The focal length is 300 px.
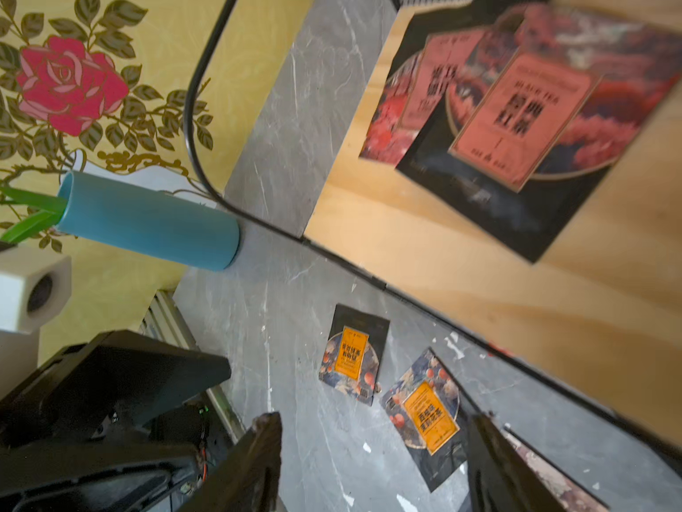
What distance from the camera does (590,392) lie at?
3.58 inches

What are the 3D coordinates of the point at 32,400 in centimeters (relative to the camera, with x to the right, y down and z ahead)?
(-14.4, 6.3, 15.3)

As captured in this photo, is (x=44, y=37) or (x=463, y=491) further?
(x=44, y=37)

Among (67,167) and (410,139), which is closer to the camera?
(410,139)

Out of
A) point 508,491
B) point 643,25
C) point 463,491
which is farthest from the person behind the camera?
point 463,491

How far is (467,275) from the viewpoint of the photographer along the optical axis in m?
0.124

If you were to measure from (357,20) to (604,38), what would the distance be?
1.494ft

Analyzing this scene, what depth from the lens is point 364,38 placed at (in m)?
0.450

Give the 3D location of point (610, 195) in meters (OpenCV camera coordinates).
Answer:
(0.096, -0.020, 0.098)

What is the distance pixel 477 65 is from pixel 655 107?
7.4 centimetres

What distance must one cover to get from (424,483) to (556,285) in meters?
0.251

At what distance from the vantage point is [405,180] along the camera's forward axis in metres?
0.154

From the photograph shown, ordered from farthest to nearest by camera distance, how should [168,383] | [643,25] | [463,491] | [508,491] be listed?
[463,491]
[168,383]
[643,25]
[508,491]

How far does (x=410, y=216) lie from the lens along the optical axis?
148 mm

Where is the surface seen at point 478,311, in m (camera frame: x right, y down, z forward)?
(0.057, 0.021, 0.119)

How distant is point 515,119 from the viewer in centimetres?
12.3

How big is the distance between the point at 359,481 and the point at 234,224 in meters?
0.401

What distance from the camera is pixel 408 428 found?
0.290 m

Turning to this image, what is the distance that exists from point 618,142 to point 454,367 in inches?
8.75

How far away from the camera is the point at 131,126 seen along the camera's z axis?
537mm

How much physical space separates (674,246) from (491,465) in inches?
3.37

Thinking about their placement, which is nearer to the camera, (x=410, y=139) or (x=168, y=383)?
(x=410, y=139)

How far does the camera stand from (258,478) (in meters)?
0.078
